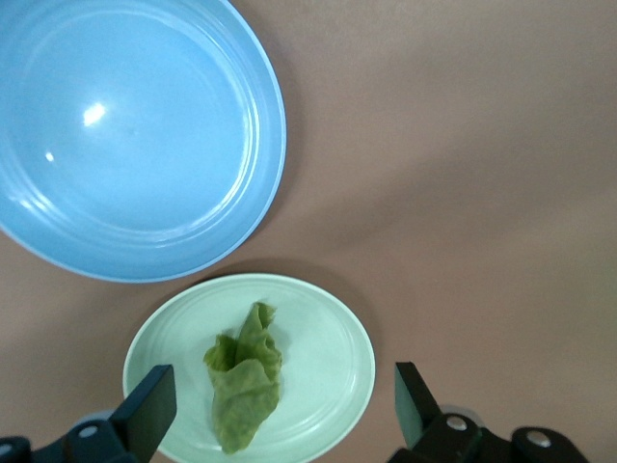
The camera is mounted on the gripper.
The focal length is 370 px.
Where is the blue plate near (142,113) left-right relative to the gripper fingers, and how far?
[A] 98 millimetres to the right
[B] 98 millimetres to the left
[B]
how far in front of the tool tip is the mint green plate near (322,340), along the approach
[A] 141 millimetres
[B] 468 millimetres
[C] 257 millimetres
[A]
Could you work out how far sideways the hand needs to shift to line up with the mint green plate near (322,340)?
[A] 22 millimetres to the left
[B] 22 millimetres to the right
[B]
How far forward along the approach axis does the blue plate near (142,113) sit relative to the gripper's fingertips?
[A] 146 millimetres
[B] 95 millimetres
[B]
In the eye-in-hand camera, how far vertically is the blue plate near (142,113) from the gripper's approach line?
[A] 128 millimetres down
[B] 128 millimetres up
[B]
